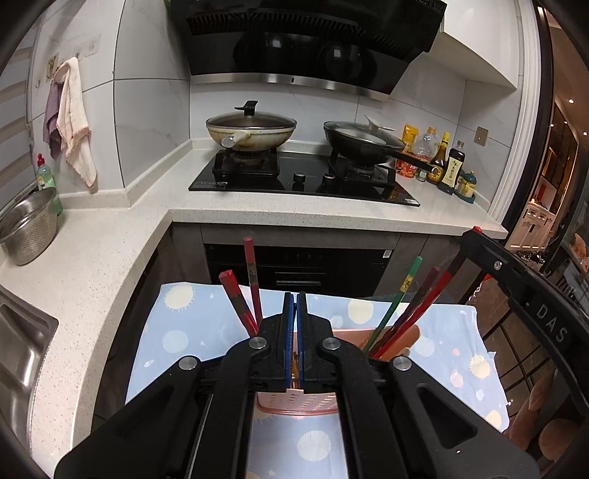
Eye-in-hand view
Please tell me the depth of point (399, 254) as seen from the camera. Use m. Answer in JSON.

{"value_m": 0.710}

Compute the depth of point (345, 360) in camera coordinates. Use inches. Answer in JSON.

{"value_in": 2.7}

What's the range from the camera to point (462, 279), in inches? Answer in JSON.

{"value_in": 33.9}

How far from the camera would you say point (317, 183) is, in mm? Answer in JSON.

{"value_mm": 727}

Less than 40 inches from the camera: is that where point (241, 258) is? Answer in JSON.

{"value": true}

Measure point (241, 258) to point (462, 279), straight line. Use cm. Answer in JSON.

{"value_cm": 100.0}

